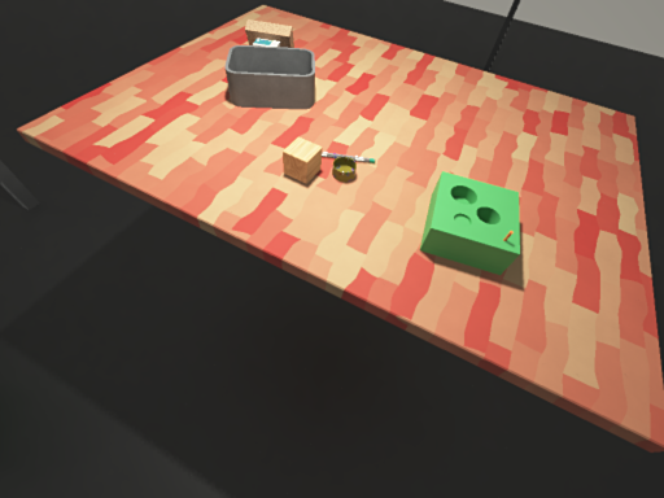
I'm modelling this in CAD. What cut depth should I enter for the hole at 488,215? 28 mm.
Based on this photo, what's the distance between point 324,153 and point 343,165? 44 mm.
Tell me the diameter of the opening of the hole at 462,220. 26 mm.
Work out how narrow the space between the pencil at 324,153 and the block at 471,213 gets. 125 mm.
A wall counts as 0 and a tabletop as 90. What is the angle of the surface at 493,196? 90°.
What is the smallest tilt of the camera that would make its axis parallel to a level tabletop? 54°.
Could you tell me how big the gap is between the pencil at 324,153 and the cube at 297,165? 27 mm.
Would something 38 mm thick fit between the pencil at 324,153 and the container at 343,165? No.
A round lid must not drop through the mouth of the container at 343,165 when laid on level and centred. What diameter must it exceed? 42 mm.
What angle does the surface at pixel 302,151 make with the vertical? 89°.
